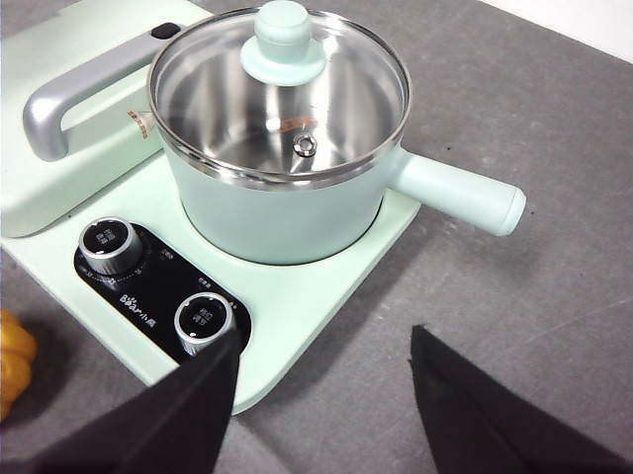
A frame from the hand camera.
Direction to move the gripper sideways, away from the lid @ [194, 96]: right.
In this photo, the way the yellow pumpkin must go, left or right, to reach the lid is right.
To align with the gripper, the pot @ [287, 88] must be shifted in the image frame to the right.
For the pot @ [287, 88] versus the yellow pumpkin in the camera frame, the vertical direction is up.
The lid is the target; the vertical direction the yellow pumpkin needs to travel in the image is up.
